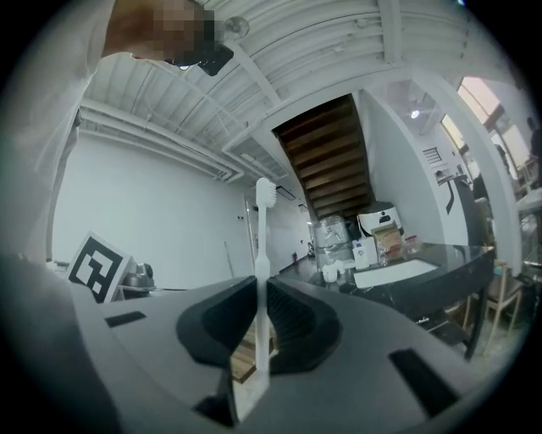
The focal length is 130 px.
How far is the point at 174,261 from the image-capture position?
1.360 m

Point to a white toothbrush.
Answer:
(262,253)

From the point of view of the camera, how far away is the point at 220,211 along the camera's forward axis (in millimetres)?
2240

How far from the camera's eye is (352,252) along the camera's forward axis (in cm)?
155.4

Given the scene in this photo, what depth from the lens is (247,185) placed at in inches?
123.36

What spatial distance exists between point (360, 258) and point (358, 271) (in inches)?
3.30

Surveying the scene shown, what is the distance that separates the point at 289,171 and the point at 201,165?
70.81 inches

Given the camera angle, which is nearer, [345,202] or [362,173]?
[362,173]

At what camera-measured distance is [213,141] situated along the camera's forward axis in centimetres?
181.1

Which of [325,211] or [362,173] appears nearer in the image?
[362,173]

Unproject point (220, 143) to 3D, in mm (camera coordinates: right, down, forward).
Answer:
(-768, -1206, 1897)

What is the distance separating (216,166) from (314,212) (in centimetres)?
217.4

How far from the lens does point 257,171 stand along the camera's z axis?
2.446 metres

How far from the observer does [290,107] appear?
49.60 inches

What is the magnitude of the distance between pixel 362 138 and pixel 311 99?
1019mm

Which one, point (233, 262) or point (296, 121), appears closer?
point (296, 121)

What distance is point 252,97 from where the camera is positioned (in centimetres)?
126.4

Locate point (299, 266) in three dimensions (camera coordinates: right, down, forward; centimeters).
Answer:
(100.5, 156.2, 374.4)
